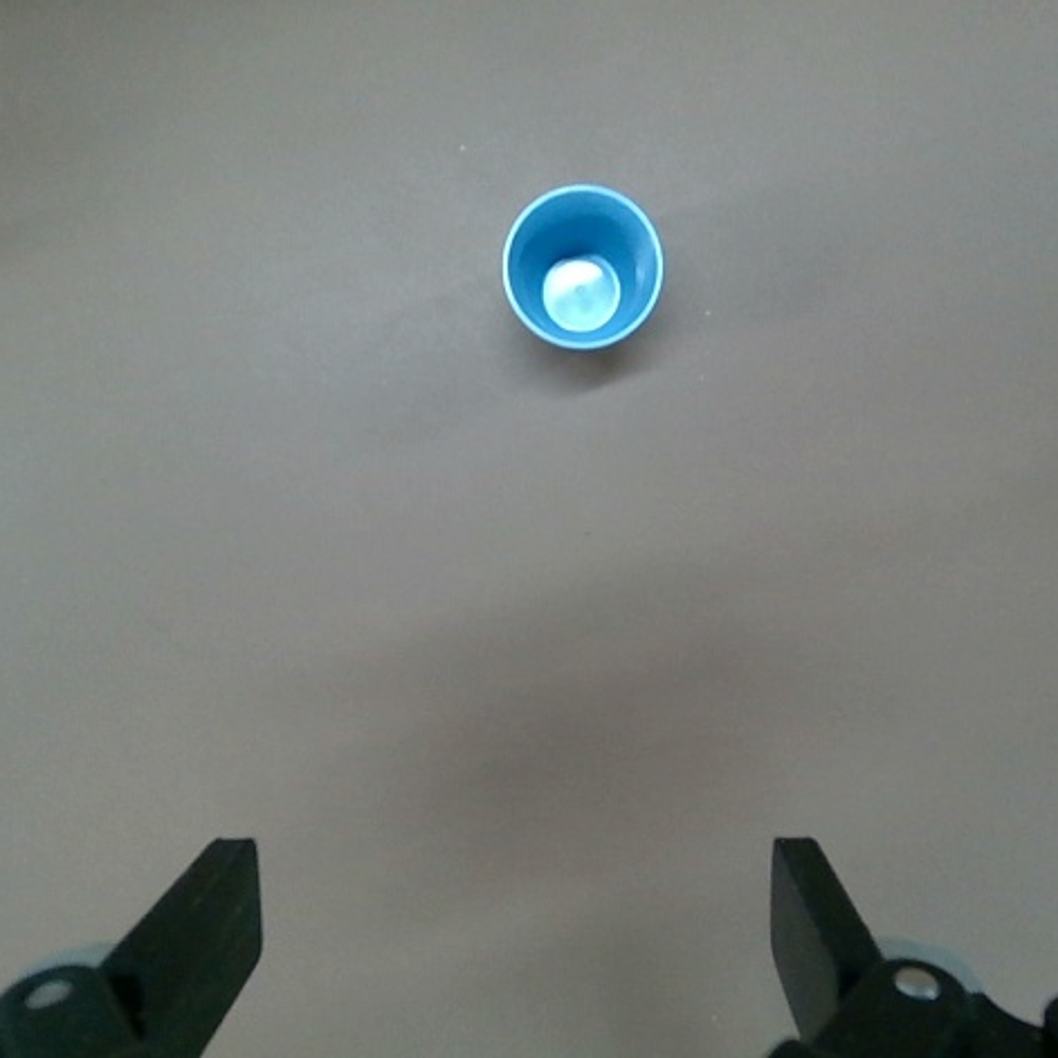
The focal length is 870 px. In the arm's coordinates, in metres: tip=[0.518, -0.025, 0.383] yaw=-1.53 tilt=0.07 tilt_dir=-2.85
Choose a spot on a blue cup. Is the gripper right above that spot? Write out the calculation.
Blue cup: pixel (582, 261)
Where the gripper would land: (545, 530)
Offset right in the image ≈ 0.027 m
Offset up in the image ≈ 0.163 m
Image right, in the arm's axes = (cos(yaw), sin(yaw)) = (cos(-1.53), sin(-1.53)) = (0.041, -0.999)
Image up, in the arm's axes = (-sin(yaw), cos(yaw)) = (0.999, 0.041)
Move = offset right × image right + offset up × image up = 0.027 × (0.041, -0.999) + 0.163 × (0.999, 0.041) = (0.164, -0.020) m
Goal = tip + move = (0.518, -0.025) + (0.164, -0.020) = (0.682, -0.045) m
Length of the move = √(0.164² + (-0.020)²) = 0.165 m
Lined up (within 0.02 m)? 0.165 ≥ 0.02, so no
